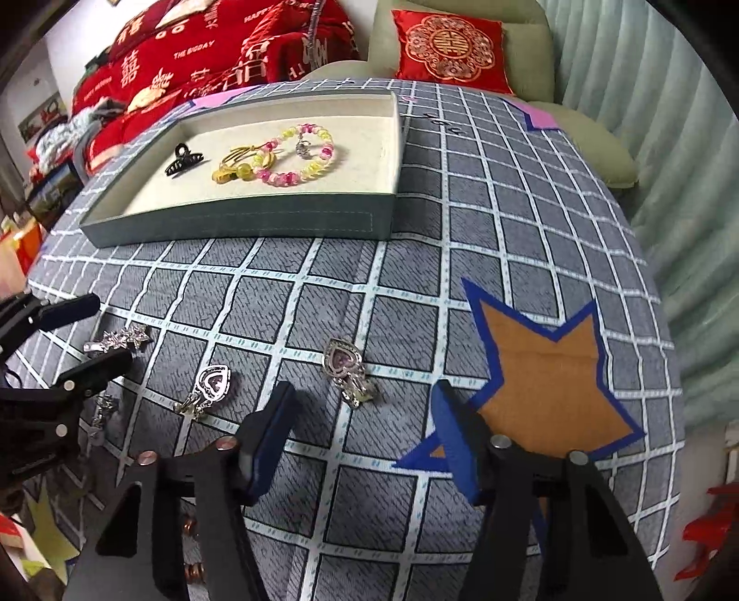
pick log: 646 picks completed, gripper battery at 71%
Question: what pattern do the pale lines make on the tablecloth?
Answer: a grid of squares

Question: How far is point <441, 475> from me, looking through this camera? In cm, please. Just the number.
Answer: 10.6

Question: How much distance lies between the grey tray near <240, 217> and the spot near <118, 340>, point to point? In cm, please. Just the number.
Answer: 11.8

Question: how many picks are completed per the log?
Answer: The log shows 646 picks completed.

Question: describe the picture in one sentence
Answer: Black gripper fingers reach over a covered table with small sparkly heart-shaped pieces on it, a shallow tray holding a bracelet and a small claw clip behind them, and an armchair and red fabrics in the background.

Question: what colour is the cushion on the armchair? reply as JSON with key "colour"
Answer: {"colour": "red"}

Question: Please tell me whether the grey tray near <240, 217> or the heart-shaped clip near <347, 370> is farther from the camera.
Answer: grey tray

